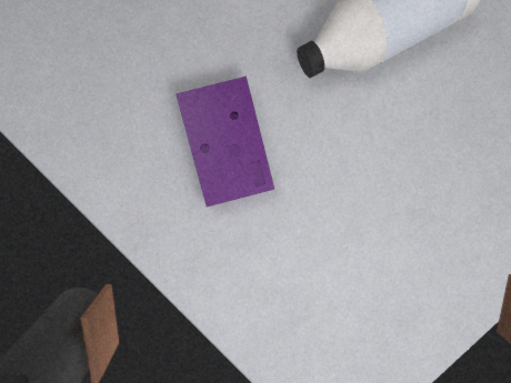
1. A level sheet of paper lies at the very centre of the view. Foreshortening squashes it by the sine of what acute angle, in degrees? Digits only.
86
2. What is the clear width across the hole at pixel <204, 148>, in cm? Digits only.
0.9
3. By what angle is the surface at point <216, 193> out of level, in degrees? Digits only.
0
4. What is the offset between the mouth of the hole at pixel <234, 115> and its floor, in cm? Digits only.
0.9
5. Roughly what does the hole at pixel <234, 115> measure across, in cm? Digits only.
0.8
